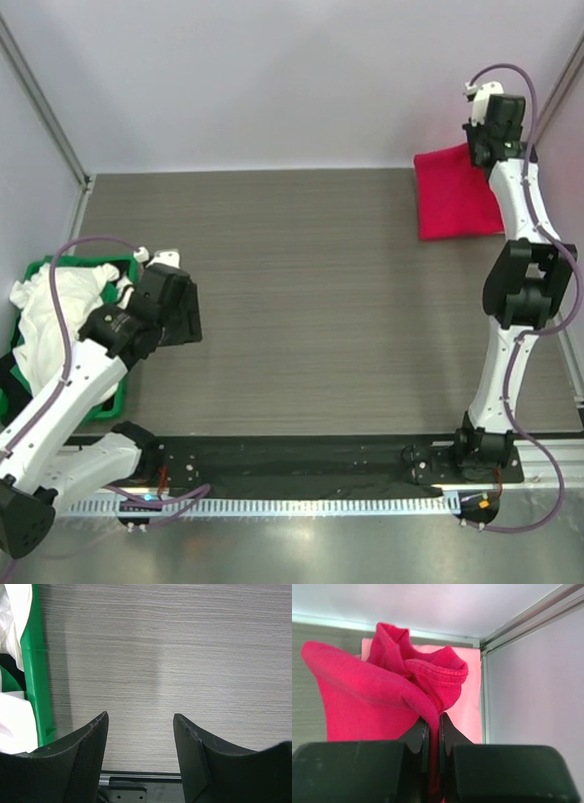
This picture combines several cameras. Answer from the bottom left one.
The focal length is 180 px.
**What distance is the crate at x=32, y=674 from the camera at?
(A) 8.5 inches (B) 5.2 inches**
A

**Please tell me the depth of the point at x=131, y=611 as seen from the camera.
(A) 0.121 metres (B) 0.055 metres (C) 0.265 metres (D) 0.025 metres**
C

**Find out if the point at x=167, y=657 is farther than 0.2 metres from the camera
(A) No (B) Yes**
B

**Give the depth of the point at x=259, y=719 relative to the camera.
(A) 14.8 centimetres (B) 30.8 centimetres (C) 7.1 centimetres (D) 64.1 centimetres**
B

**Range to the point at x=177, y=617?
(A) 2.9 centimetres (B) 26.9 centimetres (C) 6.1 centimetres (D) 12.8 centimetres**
B

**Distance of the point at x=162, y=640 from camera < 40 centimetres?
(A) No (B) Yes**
B

